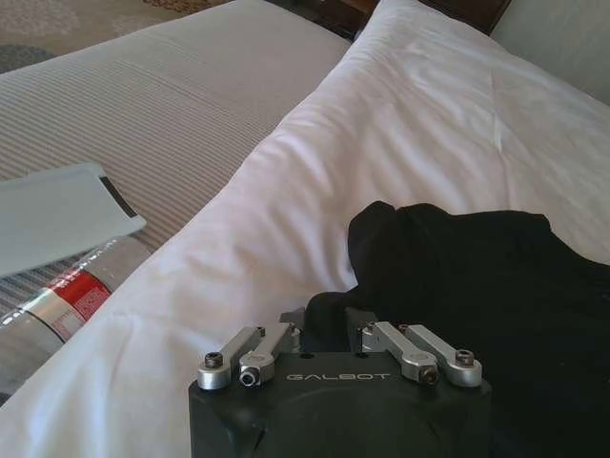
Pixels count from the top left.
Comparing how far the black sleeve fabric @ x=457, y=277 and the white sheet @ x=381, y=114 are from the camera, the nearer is the black sleeve fabric.
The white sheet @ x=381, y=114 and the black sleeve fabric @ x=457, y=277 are 0.311 metres apart.
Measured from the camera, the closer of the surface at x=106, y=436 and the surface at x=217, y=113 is the surface at x=106, y=436.
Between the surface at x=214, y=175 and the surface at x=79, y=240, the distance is 0.237 metres.
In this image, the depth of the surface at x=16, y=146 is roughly 0.505 metres.
